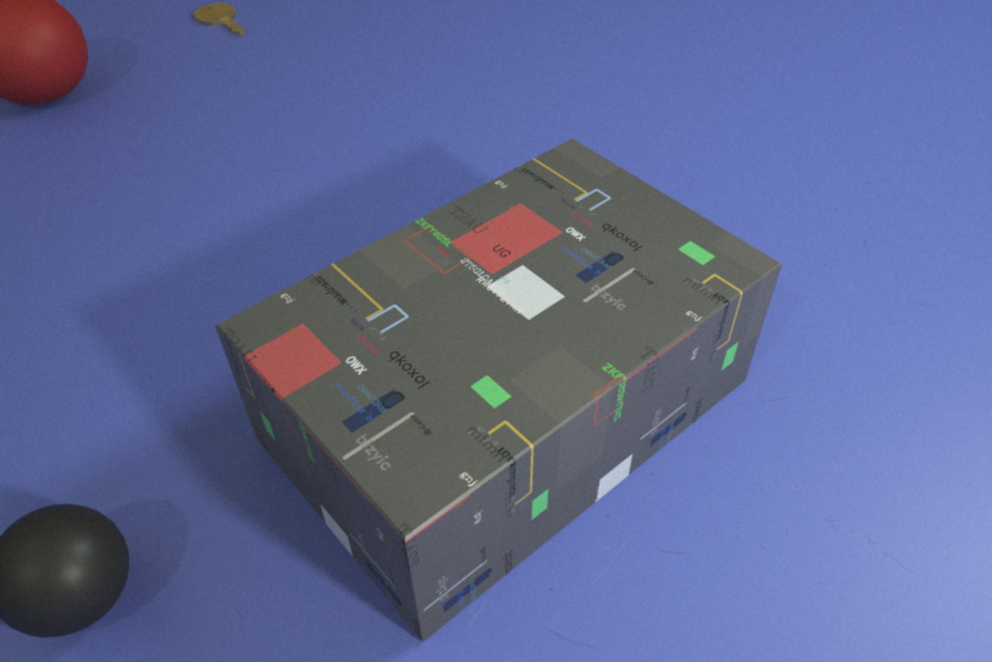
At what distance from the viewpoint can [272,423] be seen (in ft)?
0.904

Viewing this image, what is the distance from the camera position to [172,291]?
0.373m

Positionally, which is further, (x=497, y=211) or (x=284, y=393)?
(x=497, y=211)

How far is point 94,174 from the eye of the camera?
43.5 centimetres

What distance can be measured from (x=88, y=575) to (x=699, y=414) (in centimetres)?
21.5

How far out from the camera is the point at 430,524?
21.9 centimetres

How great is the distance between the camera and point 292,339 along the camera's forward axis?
264 mm

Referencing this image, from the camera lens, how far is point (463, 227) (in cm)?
30.1

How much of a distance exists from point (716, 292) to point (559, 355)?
61mm

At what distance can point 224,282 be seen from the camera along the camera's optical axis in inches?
14.82

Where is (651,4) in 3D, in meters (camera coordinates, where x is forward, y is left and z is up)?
(0.564, -0.106, 0.222)

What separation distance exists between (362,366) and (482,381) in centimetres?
3.8

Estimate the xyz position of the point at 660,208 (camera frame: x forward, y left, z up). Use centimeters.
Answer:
(30.8, -6.1, 4.5)

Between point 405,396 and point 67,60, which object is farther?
point 67,60

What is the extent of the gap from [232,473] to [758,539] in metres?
0.189

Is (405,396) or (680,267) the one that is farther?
(680,267)

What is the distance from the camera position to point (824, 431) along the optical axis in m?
0.316
